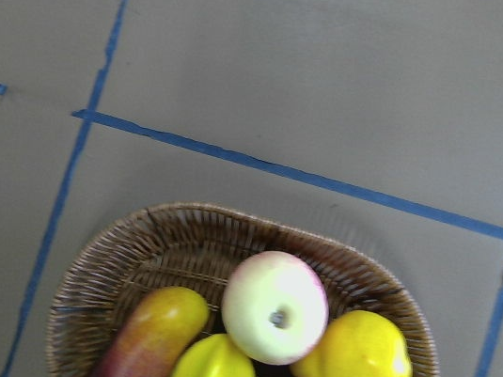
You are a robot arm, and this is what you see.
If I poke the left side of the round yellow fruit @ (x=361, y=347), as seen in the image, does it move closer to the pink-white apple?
no
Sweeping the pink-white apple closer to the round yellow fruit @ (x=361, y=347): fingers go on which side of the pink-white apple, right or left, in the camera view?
left
